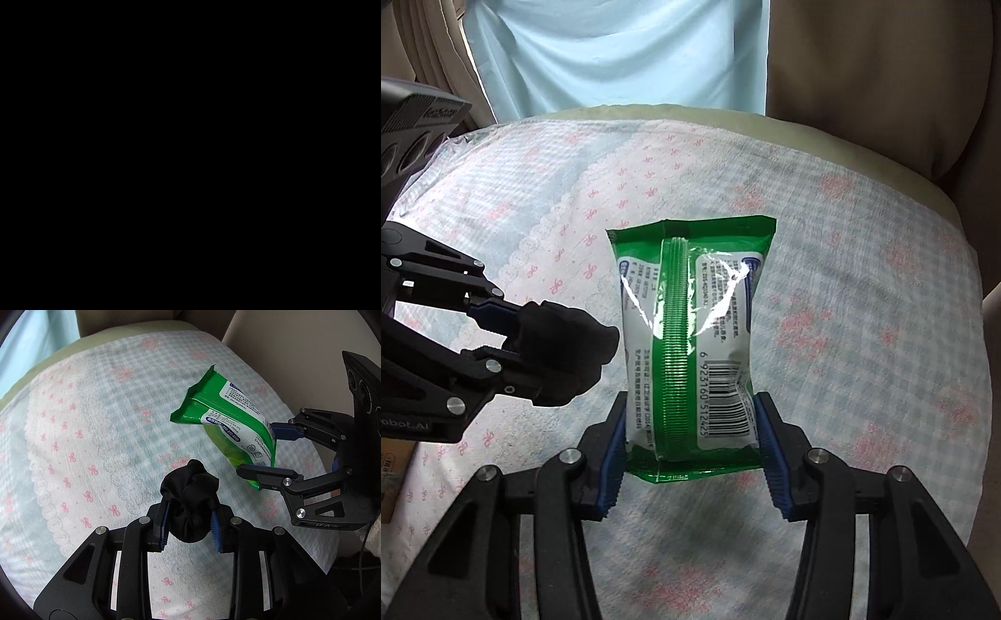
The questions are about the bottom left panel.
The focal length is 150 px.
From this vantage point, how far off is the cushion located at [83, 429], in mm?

175 mm.

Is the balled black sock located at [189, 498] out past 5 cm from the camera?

Yes.

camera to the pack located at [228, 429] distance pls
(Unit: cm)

10.2 cm.

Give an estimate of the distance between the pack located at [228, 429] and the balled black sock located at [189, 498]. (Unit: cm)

5.5 cm.

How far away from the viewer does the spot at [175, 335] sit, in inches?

11.3 in.

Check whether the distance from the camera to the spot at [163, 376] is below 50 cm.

Yes.

